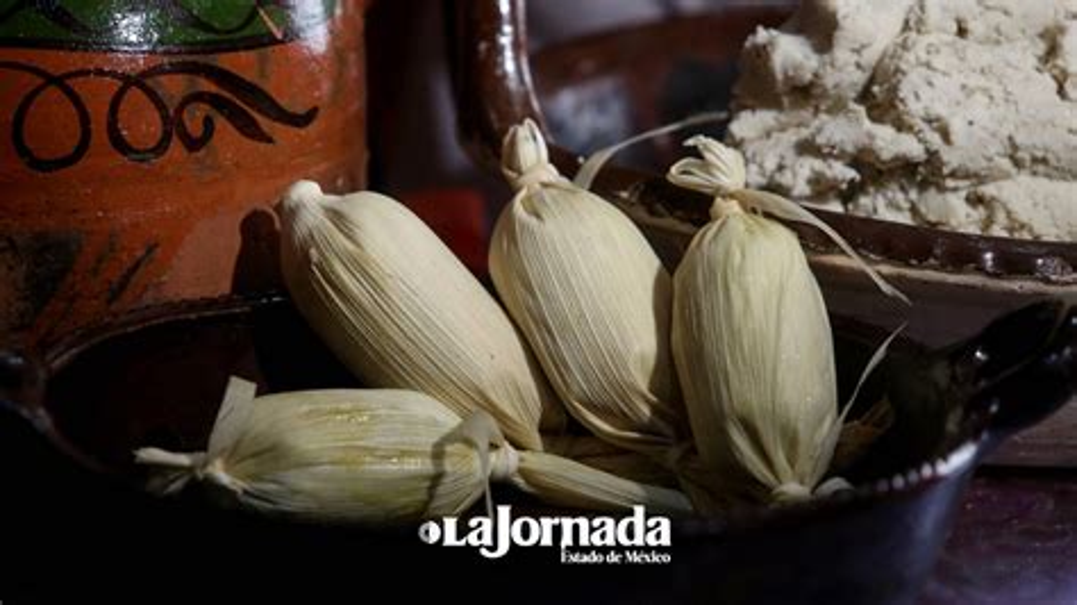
1. Out of the corn husk @ 378,460 and the husk knot @ 528,158, which is closer in?
Options: the husk knot | the corn husk
the corn husk
2. If I drew a straight line from the husk knot @ 528,158 to the corn husk @ 378,460, how long would it be?
Options: 32.2cm | 17.3cm | 59.7cm | 110.8cm
17.3cm
3. Check whether the distance from the camera to the surface at 246,353 exceeds 40cm.
Options: No | Yes
Yes
4. Along the viewing direction, how far away is the surface at 1014,46?
Options: 99.4cm | 54.7cm
99.4cm
5. Along the viewing direction, how far away is the surface at 526,176?
Options: 26.7cm | 88.8cm | 161.9cm | 48.7cm
88.8cm
6. How far are the surface at 1014,46 and the surface at 526,176 from each other?
Options: 17.0cm | 24.7cm
24.7cm
7. Estimate the true distance between the surface at 246,353 and the surface at 678,483.
Options: 72.7cm | 35.6cm | 8.6cm | 17.5cm
17.5cm
